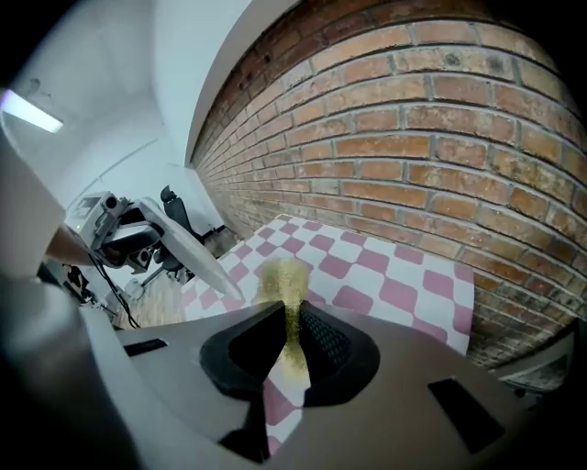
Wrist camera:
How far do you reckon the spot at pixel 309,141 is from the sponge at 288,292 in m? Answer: Approximately 0.431 m.
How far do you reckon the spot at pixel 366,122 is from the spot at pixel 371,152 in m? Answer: Approximately 0.072 m.
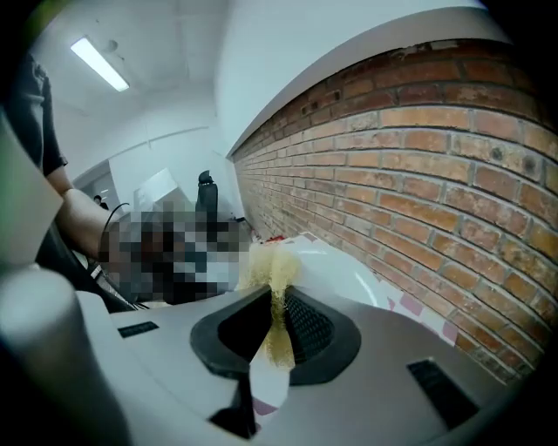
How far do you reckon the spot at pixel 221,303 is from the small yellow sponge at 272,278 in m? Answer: Approximately 0.047 m.
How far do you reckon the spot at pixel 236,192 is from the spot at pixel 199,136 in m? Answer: Approximately 1.395 m.
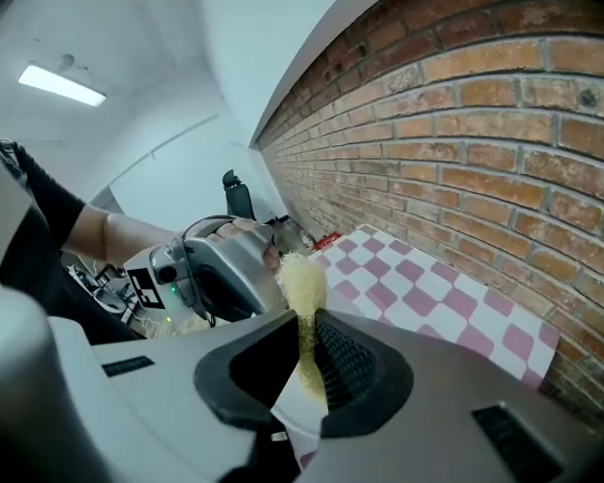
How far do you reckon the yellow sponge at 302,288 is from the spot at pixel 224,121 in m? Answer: Approximately 3.035 m.
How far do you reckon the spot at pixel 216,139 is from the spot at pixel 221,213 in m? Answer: Approximately 1.204 m.
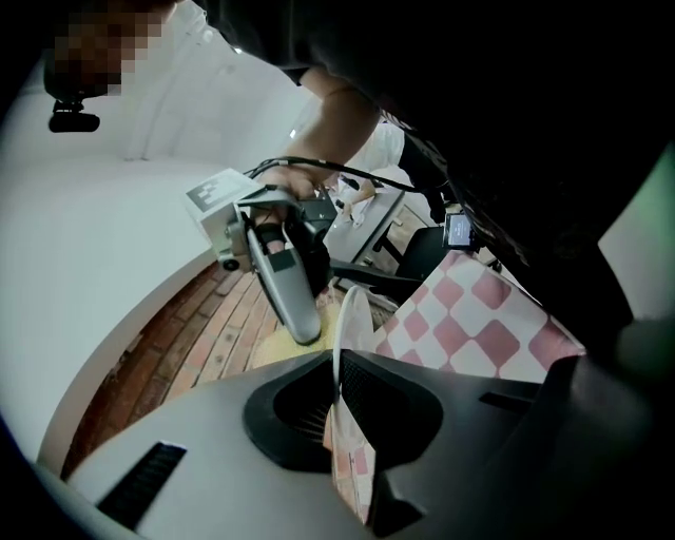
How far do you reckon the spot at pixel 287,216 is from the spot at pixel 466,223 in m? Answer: Approximately 0.435 m.
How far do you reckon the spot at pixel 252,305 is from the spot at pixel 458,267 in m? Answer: Approximately 0.732 m.
